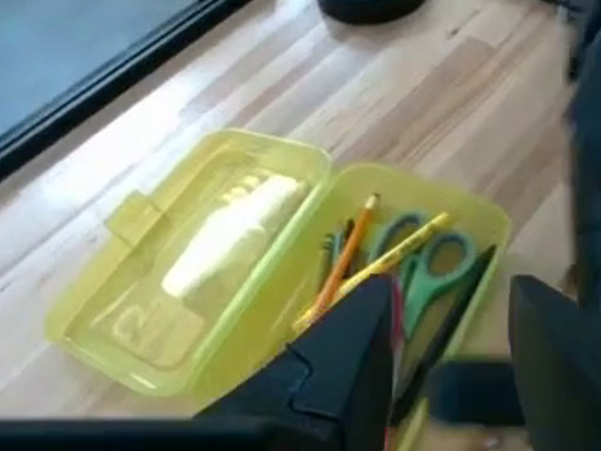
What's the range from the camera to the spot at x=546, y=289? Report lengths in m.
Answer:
about 0.094 m
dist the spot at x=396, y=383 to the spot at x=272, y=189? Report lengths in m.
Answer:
about 0.201 m
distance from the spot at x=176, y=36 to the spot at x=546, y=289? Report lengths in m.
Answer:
about 0.625 m
